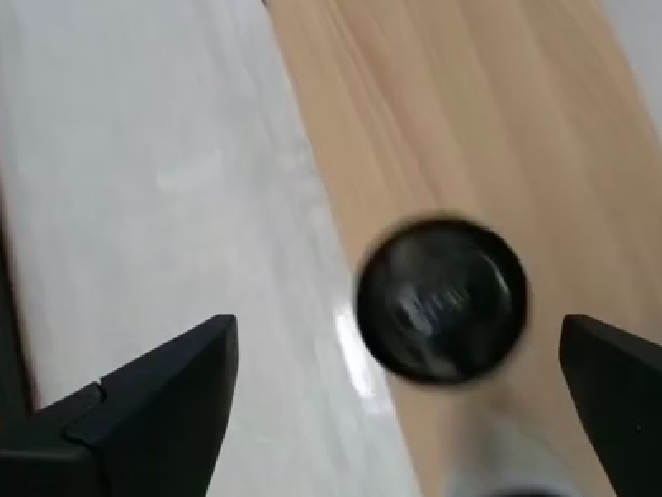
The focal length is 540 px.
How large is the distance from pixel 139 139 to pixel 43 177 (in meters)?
0.09

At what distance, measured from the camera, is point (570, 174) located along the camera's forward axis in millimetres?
280

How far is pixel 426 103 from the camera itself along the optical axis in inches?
12.03

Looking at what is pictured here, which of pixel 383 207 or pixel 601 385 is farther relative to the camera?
pixel 383 207

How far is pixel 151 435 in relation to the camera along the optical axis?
7.1 cm

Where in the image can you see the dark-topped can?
(441, 298)

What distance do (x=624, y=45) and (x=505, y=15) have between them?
0.294ft

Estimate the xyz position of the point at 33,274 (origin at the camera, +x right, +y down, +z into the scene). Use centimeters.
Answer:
(-22.8, 2.0, 41.7)

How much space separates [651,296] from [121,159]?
0.36 meters

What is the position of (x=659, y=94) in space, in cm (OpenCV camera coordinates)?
(20.2, -9.5, 31.9)

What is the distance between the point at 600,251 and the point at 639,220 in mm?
26

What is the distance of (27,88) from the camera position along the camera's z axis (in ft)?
1.44

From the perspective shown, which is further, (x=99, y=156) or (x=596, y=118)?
(x=99, y=156)

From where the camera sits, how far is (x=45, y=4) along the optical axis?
1.452ft

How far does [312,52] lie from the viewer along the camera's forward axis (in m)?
0.33

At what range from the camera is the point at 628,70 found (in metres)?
0.28

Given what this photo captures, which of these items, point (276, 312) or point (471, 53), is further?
point (276, 312)

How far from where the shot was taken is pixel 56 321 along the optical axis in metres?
0.41
